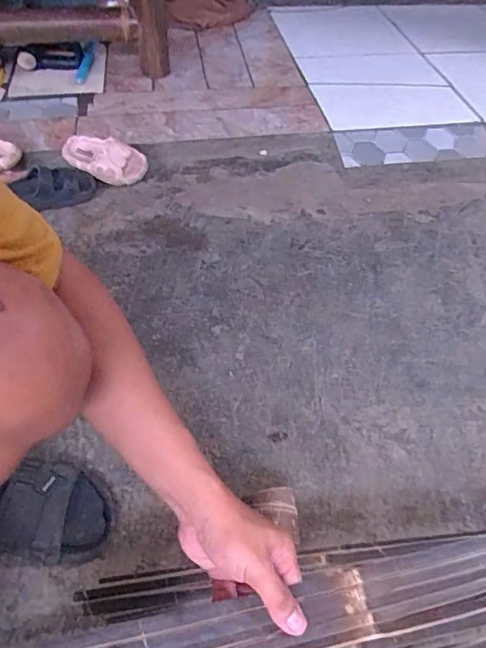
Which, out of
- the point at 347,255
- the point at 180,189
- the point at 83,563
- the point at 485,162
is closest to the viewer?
the point at 83,563

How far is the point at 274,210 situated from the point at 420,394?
1.621 ft

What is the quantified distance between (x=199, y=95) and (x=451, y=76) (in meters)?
0.769

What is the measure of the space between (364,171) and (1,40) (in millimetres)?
988

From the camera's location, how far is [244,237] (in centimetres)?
93.8

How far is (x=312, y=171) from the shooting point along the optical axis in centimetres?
108.4

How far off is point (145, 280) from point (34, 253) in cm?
53.4

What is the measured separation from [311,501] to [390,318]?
37.8cm

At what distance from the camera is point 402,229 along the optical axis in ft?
3.201

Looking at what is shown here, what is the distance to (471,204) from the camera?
1046 millimetres

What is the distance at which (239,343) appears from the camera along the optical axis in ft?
2.552

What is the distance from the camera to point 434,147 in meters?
1.120

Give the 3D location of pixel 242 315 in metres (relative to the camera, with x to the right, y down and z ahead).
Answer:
(-0.001, -0.015, 0.815)

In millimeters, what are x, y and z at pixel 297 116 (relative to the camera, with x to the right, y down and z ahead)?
(139, -527, 1153)

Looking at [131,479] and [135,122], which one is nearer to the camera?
[131,479]

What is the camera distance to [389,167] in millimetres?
1073

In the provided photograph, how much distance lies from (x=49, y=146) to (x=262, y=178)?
0.501 metres

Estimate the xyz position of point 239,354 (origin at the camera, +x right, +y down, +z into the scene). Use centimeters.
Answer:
(-0.5, 5.0, 76.2)

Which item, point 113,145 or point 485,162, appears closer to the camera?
point 113,145

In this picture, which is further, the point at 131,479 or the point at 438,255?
the point at 438,255

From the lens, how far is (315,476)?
0.643 m

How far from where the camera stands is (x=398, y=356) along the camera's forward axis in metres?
0.782

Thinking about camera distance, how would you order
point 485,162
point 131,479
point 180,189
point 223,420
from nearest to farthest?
point 131,479 < point 223,420 < point 180,189 < point 485,162
